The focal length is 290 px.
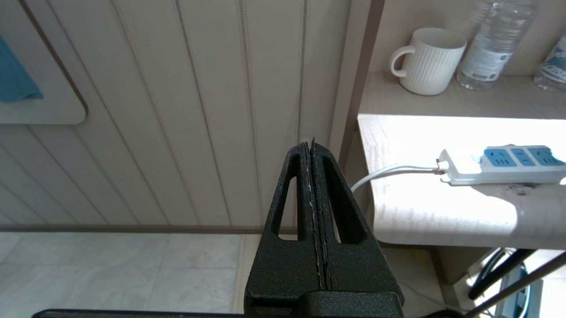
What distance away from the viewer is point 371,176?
1.309ft

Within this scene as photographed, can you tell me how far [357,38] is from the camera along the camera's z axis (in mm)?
437

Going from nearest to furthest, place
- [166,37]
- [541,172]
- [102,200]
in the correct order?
[541,172]
[166,37]
[102,200]

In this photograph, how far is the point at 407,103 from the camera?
1.710 feet

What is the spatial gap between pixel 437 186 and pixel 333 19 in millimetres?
364

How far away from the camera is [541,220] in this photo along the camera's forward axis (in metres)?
0.368

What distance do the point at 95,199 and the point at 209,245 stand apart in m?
0.419

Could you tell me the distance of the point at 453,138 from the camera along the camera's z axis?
459 mm

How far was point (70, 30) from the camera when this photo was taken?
1.868 ft

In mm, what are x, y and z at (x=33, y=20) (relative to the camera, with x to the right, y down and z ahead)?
(-480, -274, 551)

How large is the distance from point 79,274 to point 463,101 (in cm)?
126.0

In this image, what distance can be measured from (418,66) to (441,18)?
0.109 m

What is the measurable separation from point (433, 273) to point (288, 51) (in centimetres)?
91.2

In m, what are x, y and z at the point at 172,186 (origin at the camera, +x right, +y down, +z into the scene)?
(-0.358, 0.073, 0.923)

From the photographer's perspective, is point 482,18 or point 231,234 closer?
point 482,18

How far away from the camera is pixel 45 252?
3.504ft

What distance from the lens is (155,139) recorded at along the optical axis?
777mm

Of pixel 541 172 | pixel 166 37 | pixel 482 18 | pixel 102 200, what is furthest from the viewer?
pixel 102 200

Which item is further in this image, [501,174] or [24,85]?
[24,85]

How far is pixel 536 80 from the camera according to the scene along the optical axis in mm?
563

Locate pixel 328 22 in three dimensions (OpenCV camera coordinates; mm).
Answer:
(86, -273, 556)

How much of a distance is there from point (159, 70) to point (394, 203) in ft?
1.815

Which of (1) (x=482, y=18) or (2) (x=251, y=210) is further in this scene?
(2) (x=251, y=210)
